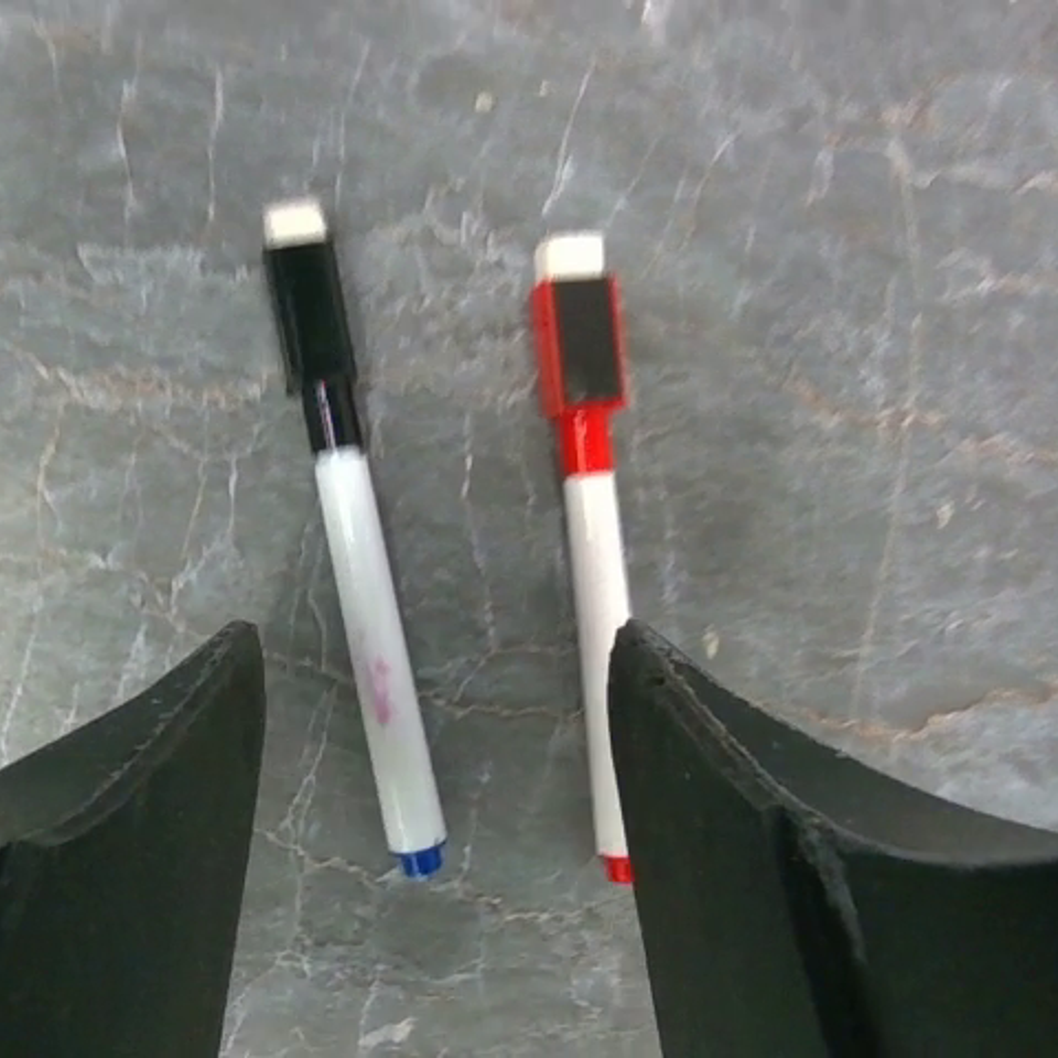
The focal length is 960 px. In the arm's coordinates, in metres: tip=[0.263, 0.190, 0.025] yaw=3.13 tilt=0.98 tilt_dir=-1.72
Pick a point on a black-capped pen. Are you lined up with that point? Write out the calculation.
Black-capped pen: pixel (369, 640)
Where the gripper would land if lowered vertically: (419, 635)
Gap right in the image ≈ -0.010 m
Gap up in the image ≈ 0.000 m
Image right, in the arm's axes = (cos(yaw), sin(yaw)) = (cos(3.13), sin(3.13)) = (-1.000, 0.012)
Image up, in the arm's axes = (-sin(yaw), cos(yaw)) = (-0.012, -1.000)
Move = gap right × image right + gap up × image up = -0.010 × (-1.000, 0.012) + 0.000 × (-0.012, -1.000) = (0.010, 0.000) m
New position = tip + move = (0.263, 0.190) + (0.010, 0.000) = (0.273, 0.190) m
Length of the move = √(0.010² + 0.000²) = 0.010 m
Lined up (within 0.02 m)? 0.010 < 0.02, so yes
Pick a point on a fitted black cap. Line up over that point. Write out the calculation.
Fitted black cap: pixel (309, 318)
Where the gripper would land if lowered vertically: (419, 635)
Gap right in the image ≈ -0.020 m
Gap up in the image ≈ 0.052 m
Image right, in the arm's axes = (cos(yaw), sin(yaw)) = (cos(3.13), sin(3.13)) = (-1.000, 0.012)
Image up, in the arm's axes = (-sin(yaw), cos(yaw)) = (-0.012, -1.000)
Move = gap right × image right + gap up × image up = -0.020 × (-1.000, 0.012) + 0.052 × (-0.012, -1.000) = (0.019, -0.052) m
New position = tip + move = (0.263, 0.190) + (0.019, -0.052) = (0.282, 0.138) m
Length of the move = √(0.019² + (-0.052)²) = 0.055 m
Lined up before the move (within 0.02 m)? 0.055 ≥ 0.02, so no
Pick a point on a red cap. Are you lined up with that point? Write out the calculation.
Red cap: pixel (583, 353)
Where the gripper would land if lowered vertically: (419, 635)
Gap right in the image ≈ 0.026 m
Gap up in the image ≈ 0.048 m
Image right, in the arm's axes = (cos(yaw), sin(yaw)) = (cos(3.13), sin(3.13)) = (-1.000, 0.012)
Image up, in the arm's axes = (-sin(yaw), cos(yaw)) = (-0.012, -1.000)
Move = gap right × image right + gap up × image up = 0.026 × (-1.000, 0.012) + 0.048 × (-0.012, -1.000) = (-0.027, -0.048) m
New position = tip + move = (0.263, 0.190) + (-0.027, -0.048) = (0.236, 0.142) m
Length of the move = √((-0.027)² + (-0.048)²) = 0.055 m
Lined up (within 0.02 m)? 0.055 ≥ 0.02, so no
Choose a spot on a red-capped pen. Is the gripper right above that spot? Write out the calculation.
Red-capped pen: pixel (594, 552)
Where the gripper would land if lowered vertically: (419, 635)
Gap right in the image ≈ 0.030 m
Gap up in the image ≈ 0.014 m
Image right, in the arm's axes = (cos(yaw), sin(yaw)) = (cos(3.13), sin(3.13)) = (-1.000, 0.012)
Image up, in the arm's axes = (-sin(yaw), cos(yaw)) = (-0.012, -1.000)
Move = gap right × image right + gap up × image up = 0.030 × (-1.000, 0.012) + 0.014 × (-0.012, -1.000) = (-0.030, -0.014) m
New position = tip + move = (0.263, 0.190) + (-0.030, -0.014) = (0.233, 0.176) m
Length of the move = √((-0.030)² + (-0.014)²) = 0.033 m
Lined up (within 0.02 m)? 0.033 ≥ 0.02, so no
